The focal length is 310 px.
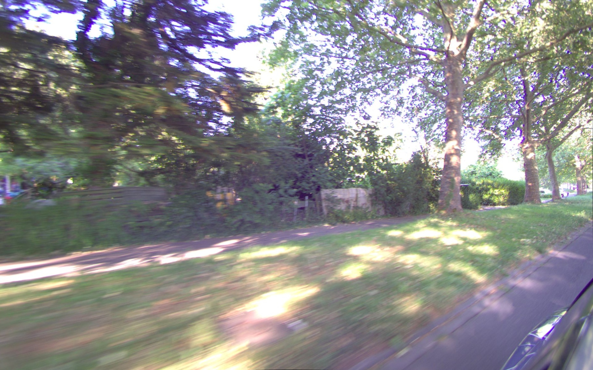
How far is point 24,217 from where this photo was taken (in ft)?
25.0

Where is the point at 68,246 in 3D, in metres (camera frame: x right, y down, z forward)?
(-5.93, 1.67, 8.12)

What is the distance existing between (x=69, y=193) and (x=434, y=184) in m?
22.3

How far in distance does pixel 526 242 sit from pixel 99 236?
11.1m

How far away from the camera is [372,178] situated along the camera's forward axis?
20088 millimetres

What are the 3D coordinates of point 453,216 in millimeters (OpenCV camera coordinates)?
(6065, 1269, 11564)

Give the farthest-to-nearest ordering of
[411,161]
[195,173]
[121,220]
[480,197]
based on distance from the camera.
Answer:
[480,197] → [411,161] → [195,173] → [121,220]

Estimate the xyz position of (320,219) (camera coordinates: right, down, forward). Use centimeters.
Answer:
(134, 172, 1459)

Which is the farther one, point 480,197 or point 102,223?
point 480,197

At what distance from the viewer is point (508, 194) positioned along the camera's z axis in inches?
1305

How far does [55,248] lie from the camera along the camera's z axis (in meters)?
8.11

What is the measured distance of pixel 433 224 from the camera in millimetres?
9511

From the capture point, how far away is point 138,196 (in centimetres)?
1026

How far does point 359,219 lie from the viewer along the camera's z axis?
52.9ft

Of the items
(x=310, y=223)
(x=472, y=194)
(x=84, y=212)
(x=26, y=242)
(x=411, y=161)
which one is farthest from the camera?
(x=472, y=194)

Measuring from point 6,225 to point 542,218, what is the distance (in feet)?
54.8

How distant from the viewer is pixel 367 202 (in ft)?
57.7

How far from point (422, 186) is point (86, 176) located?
19.5m

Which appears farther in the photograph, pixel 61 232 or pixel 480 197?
pixel 480 197

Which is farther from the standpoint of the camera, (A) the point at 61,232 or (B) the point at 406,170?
(B) the point at 406,170

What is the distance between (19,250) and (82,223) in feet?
4.64

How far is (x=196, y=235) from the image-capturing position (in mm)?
10522

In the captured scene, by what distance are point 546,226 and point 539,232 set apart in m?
1.52
